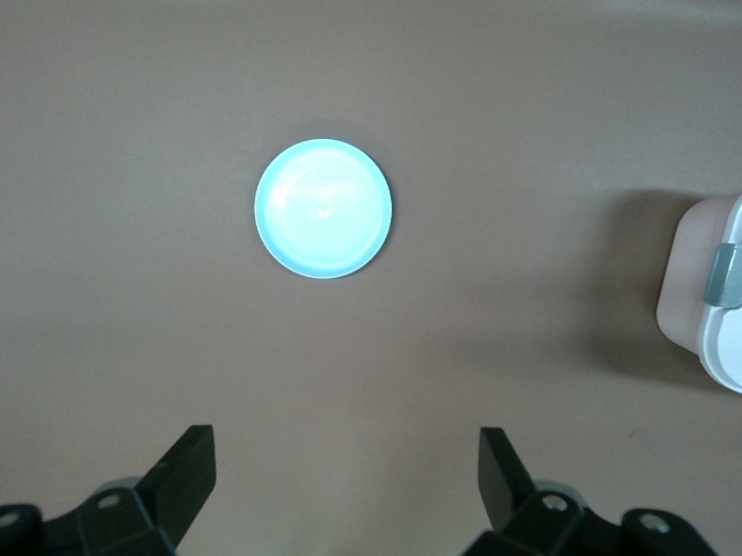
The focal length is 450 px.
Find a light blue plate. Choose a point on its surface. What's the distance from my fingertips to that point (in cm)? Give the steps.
Where the fingertips would meet: pixel (346, 452), depth ≈ 16.4 cm
Light blue plate: pixel (322, 199), depth ≈ 60.6 cm
Ahead = object depth − fingertip depth = 60.6 − 16.4 = 44.2 cm
Right of the fingertips ≈ -6.0 cm
Down from the fingertips ≈ -17.4 cm
Distance = √(ahead² + right² + down²) = √(44.2² + (-6.0)² + (-17.4)²) = 47.9 cm
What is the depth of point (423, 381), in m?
0.642
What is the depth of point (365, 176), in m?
0.597
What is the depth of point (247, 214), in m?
0.624
